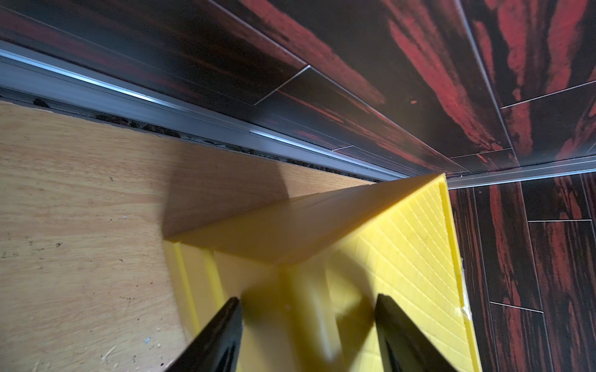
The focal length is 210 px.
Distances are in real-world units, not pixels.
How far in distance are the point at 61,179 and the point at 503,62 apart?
1.330 ft

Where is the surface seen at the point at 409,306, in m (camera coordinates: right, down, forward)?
(0.058, 0.061, 0.115)

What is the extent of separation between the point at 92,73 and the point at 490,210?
3.224ft

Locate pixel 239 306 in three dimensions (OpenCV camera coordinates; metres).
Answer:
(-0.029, 0.048, 0.091)

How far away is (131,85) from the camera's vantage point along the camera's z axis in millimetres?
226

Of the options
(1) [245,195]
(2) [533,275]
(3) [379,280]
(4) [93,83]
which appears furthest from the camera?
(2) [533,275]

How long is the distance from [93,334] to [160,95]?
232 millimetres

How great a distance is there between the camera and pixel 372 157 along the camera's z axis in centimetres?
51.9

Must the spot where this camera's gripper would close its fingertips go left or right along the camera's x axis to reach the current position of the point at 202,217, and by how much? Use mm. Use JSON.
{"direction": "left", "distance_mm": 127}

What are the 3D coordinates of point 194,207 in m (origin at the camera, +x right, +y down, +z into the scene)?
(-0.134, 0.021, 0.252)

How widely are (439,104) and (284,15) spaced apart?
0.706ft

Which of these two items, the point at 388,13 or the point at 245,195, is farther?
the point at 245,195

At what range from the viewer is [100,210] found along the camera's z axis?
196 mm

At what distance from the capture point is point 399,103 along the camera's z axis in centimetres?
25.9

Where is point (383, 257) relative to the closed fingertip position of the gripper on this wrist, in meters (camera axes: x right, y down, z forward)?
(0.037, -0.020, 0.004)

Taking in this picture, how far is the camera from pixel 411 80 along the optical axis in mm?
214

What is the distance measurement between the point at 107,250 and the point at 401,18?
306mm

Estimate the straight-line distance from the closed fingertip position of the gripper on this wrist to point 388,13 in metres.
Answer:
0.176

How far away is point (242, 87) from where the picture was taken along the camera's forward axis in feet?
0.765

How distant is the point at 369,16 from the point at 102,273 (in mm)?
299

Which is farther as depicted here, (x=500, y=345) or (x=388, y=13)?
(x=500, y=345)

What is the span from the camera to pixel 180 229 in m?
0.240

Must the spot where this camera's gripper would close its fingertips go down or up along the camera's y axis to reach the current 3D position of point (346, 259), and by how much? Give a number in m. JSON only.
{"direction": "up", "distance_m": 0.025}

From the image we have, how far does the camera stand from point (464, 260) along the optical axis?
0.729m

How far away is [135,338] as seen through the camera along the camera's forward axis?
202mm

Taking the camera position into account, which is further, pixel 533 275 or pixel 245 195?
pixel 533 275

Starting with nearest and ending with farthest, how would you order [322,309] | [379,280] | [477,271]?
[322,309] → [379,280] → [477,271]
